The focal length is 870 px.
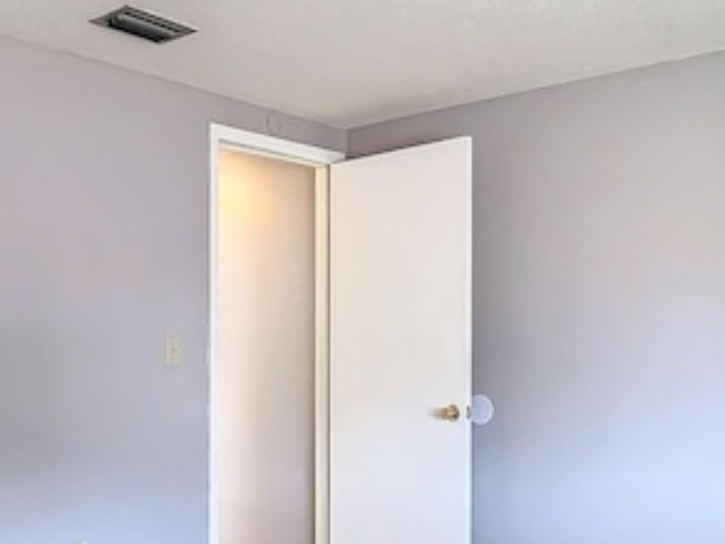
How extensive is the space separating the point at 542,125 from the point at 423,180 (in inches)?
20.0

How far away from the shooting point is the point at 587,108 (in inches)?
143

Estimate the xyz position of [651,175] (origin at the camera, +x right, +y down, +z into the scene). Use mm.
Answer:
(1040, -340, 3480)

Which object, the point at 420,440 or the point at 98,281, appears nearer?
the point at 98,281

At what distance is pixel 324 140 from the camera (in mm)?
4191

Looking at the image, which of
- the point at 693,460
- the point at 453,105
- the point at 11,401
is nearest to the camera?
the point at 11,401

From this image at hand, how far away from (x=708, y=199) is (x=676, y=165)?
0.58ft

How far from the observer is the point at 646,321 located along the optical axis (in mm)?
3443

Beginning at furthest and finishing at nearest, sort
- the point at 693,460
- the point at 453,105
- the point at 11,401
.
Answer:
1. the point at 453,105
2. the point at 693,460
3. the point at 11,401

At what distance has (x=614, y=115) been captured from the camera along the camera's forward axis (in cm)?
357

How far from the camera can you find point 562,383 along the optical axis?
3.62 meters

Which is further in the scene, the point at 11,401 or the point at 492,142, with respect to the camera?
the point at 492,142

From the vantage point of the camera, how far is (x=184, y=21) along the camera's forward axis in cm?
278

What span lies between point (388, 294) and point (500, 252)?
0.50 m

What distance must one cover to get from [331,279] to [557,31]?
152 cm

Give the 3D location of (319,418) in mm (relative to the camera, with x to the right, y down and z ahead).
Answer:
(-218, 716, 4195)

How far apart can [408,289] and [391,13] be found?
132 centimetres

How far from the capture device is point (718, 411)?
10.7 ft

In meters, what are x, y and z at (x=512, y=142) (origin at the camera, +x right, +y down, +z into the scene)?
(0.60, -0.52, 3.82)

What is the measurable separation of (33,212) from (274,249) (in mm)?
1844

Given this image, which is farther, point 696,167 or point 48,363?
point 696,167

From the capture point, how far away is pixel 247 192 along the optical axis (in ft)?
15.4

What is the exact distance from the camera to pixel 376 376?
12.8 ft
